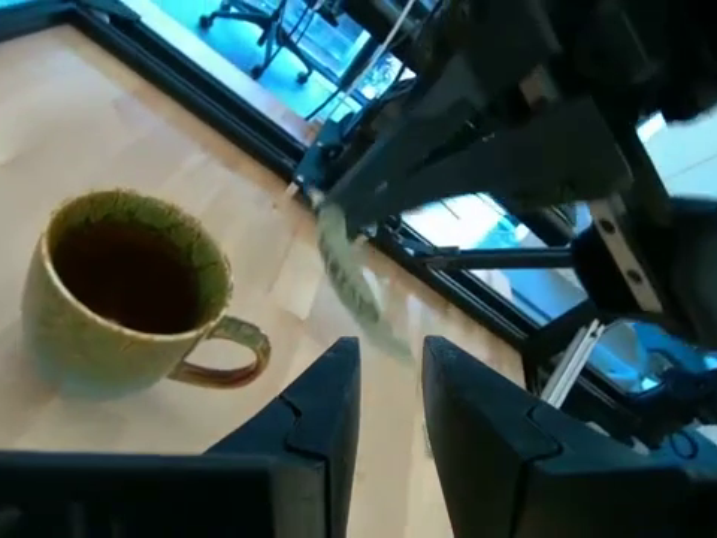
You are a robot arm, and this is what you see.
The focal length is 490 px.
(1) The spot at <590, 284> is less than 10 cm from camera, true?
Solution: no
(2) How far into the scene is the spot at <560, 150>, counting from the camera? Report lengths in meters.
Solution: about 0.140 m
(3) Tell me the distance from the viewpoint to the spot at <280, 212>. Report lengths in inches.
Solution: about 21.7 in
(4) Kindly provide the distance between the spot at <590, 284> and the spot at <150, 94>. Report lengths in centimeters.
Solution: about 51.0 cm
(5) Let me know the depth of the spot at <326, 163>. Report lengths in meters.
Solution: about 0.626 m
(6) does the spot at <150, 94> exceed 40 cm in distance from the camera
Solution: yes
